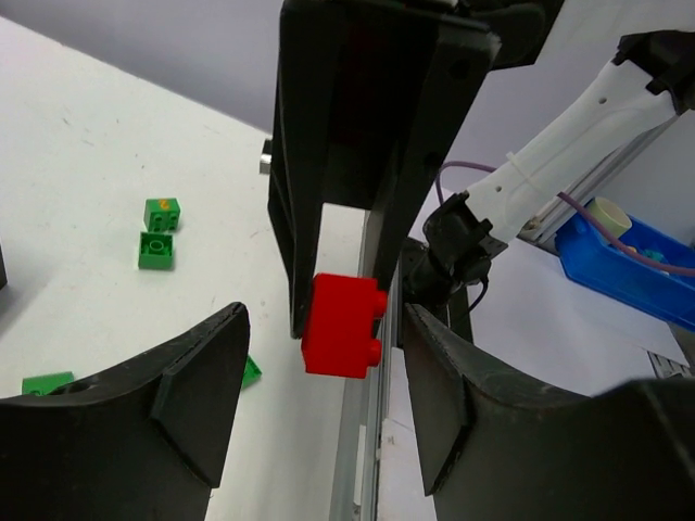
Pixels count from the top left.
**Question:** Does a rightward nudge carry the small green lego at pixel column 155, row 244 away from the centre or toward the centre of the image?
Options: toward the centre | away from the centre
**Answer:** toward the centre

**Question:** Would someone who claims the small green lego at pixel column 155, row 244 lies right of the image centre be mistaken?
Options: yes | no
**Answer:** yes

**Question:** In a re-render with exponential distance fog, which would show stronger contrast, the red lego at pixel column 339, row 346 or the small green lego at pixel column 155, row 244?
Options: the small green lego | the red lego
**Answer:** the red lego

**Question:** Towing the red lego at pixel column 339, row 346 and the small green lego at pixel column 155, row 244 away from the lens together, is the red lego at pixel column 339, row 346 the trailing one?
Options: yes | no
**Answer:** yes

